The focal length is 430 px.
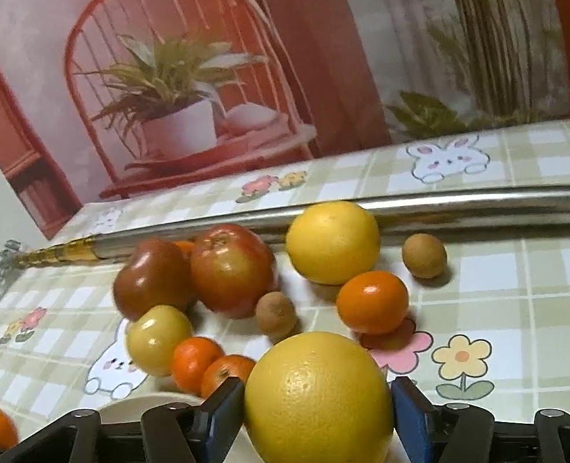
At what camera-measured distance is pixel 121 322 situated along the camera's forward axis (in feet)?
1.150

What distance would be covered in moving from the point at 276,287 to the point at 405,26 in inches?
16.96

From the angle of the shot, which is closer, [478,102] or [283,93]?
[478,102]

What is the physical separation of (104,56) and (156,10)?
5.14 inches

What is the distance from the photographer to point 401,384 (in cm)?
11.7

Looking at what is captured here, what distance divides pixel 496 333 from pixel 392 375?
60 millimetres

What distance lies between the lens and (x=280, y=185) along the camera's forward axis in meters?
0.444

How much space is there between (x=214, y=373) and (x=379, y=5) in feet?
1.673

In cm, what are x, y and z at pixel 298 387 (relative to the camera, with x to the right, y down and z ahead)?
(0.3, 4.2, 11.3)

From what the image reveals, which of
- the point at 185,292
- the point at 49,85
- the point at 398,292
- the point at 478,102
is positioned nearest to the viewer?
the point at 398,292

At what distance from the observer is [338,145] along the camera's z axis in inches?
26.31

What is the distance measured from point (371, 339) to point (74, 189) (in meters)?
0.805

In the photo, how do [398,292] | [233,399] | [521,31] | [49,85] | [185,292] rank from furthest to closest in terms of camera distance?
1. [49,85]
2. [521,31]
3. [185,292]
4. [398,292]
5. [233,399]

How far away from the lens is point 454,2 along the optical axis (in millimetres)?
480

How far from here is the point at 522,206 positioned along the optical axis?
0.787 feet

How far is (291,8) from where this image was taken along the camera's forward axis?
21.60 inches

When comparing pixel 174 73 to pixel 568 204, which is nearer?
pixel 568 204

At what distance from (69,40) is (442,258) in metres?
0.712

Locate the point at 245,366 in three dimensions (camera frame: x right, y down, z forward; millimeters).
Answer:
(-21, 70, 218)

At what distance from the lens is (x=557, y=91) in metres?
0.492

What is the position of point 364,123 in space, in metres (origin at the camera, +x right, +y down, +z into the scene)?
(0.118, -0.165, 0.634)

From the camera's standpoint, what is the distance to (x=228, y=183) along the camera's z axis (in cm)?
50.6

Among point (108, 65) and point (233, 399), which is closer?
point (233, 399)
